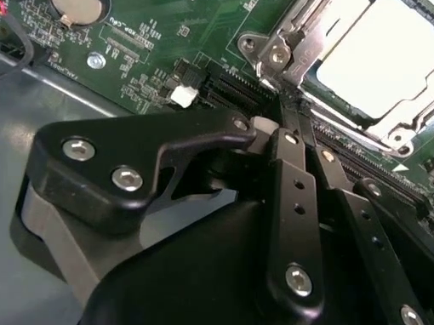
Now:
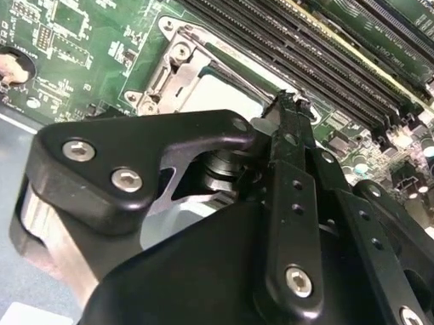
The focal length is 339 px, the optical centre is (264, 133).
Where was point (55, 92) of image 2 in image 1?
[132, 42]
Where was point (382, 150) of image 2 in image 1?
out of view
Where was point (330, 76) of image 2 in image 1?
out of view
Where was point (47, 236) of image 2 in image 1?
on the gripper
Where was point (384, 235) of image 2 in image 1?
on the gripper
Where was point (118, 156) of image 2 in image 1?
on the gripper
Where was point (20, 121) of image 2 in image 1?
[73, 90]
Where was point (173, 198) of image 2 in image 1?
on the gripper
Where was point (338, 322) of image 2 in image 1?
on the gripper
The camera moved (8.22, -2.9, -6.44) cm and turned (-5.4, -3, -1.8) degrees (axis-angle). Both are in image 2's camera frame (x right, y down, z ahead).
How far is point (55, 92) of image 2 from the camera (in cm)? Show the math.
Match in image 1: (132, 42)
Lens distortion: small
Corrected for the turn = (132, 42) rotated by (5.4, 3, 1.8) degrees = (152, 5)
Parallax in x = 152 − 55 = 97 px
Pixels from centre = 152 − 264 = -112 px
Depth = (focal length × move right − pixels from centre × move ahead) ÷ parallax = (339 × 8.22 − (-112) × (-6.44)) ÷ 97 = (2786.58 − 721.28) ÷ 97 = 2065.3 ÷ 97 = 21.3 cm
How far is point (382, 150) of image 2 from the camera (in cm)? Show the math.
Match in image 1: out of view, so can't triangulate
Estimated depth ≈ 18.4 cm
